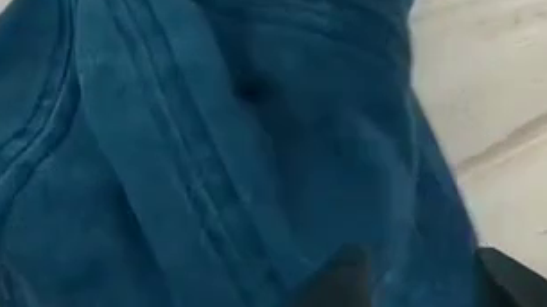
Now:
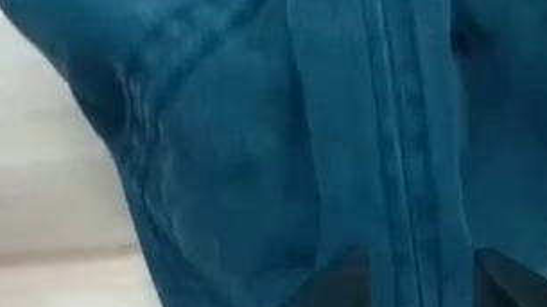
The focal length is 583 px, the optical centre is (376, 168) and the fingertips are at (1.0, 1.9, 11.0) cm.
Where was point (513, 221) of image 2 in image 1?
[341, 227]
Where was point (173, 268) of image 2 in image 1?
out of view
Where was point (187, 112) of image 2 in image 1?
[21, 241]
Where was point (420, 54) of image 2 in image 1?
[206, 122]
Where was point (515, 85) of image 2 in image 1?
[300, 116]
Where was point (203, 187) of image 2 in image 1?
[61, 299]
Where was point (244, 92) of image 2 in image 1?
[72, 203]
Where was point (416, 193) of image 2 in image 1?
[240, 237]
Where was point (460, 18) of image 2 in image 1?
[244, 74]
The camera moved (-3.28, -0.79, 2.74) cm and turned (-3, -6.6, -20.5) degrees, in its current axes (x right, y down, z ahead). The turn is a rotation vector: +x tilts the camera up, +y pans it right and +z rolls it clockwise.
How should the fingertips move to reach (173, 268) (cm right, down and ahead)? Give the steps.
In image 1: out of view, so can't triangulate
Depth by eye ≈ 18.3 cm
Right of the camera = (x - centre x) · depth / focal length = (173 - 376) · 18.3 / 583 = -6.4 cm
Down from the camera = (y - centre y) · depth / focal length = (268 - 168) · 18.3 / 583 = 3.1 cm
From the fingertips = (right, down, depth) - fingertips = (-6.4, 3.1, 18.3) - (1.0, 1.9, 11.0) = (-7.4, 1.2, 7.3) cm
Between the fingers? no
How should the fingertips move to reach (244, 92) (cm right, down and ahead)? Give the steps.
In image 1: (72, 203)
Lens distortion: small
With the camera's turn undone = (72, 203) rotated by (3, 6.6, 20.5) degrees = (163, 80)
Parallax in x = 163 - 244 = -81 px
Pixels from centre = 163 - 376 = -213 px
Depth = (focal length · move right - pixels from centre · move ahead) / parallax = (583 · (-3.28) - (-213) · 2.74) / (-81) = (-1912.24 - (-583.62)) / (-81) = -1328.62 / (-81) = 16.4 cm
Right of the camera = (x - centre x) · depth / focal length = (244 - 376) · 16.4 / 583 = -3.7 cm
Down from the camera = (y - centre y) · depth / focal length = (92 - 168) · 16.4 / 583 = -2.1 cm
From the fingertips = (right, down, depth) - fingertips = (-3.7, -2.1, 16.4) - (1.0, 1.9, 11.0) = (-4.7, -4.0, 5.4) cm
Between the fingers? no
